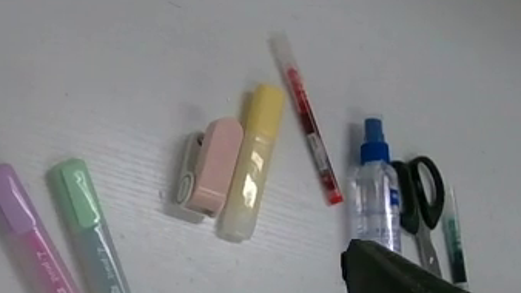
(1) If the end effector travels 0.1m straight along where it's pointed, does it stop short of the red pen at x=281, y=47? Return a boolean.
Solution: True
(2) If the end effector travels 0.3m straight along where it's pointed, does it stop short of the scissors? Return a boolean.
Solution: False
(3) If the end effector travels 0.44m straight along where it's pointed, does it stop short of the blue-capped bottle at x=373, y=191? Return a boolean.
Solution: False
